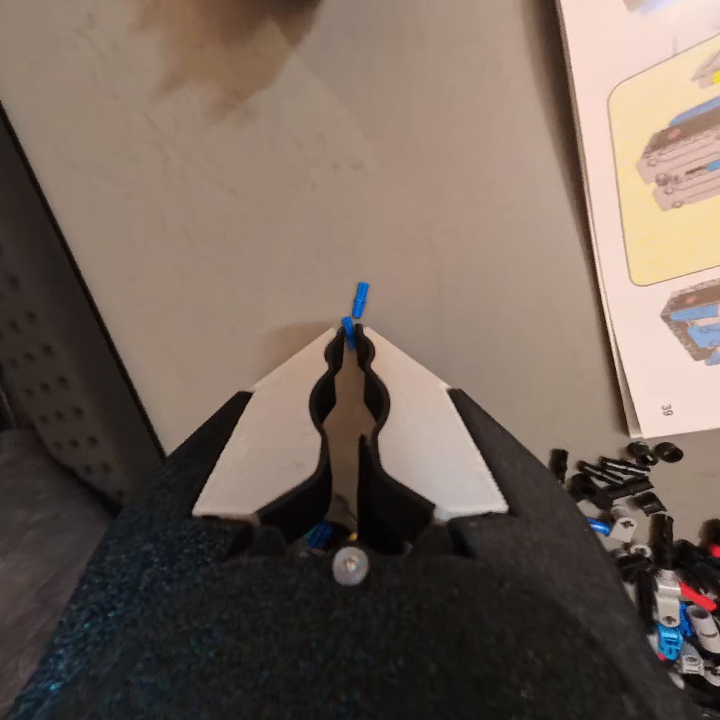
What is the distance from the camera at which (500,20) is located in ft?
0.36

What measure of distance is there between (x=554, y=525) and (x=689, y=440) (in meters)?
0.12

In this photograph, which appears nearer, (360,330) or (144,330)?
(360,330)

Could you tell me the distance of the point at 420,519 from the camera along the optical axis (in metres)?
0.07

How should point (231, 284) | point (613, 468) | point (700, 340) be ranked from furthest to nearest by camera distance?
point (231, 284) → point (613, 468) → point (700, 340)

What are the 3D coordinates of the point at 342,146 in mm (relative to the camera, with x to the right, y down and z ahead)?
(-8, -91, 137)

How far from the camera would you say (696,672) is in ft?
0.50

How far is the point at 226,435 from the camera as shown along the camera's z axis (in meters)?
0.08

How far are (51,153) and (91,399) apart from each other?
145 millimetres

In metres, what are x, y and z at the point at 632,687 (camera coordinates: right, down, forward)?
(0.036, 0.043, 0.043)

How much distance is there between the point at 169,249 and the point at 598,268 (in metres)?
0.20

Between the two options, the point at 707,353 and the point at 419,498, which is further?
the point at 707,353

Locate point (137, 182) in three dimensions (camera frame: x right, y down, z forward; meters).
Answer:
(-0.119, -0.095, 0.170)

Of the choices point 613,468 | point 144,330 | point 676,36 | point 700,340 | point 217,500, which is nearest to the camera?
point 217,500

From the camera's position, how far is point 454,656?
0.04 metres

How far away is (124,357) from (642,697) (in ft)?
0.86

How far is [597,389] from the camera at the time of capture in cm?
13.6

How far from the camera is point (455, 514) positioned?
0.06 metres

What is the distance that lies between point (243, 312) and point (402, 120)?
116mm

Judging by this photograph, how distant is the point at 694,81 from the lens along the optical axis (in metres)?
0.10

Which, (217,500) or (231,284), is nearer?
(217,500)

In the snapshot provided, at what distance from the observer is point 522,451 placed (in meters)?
0.08

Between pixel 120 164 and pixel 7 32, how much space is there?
88 mm
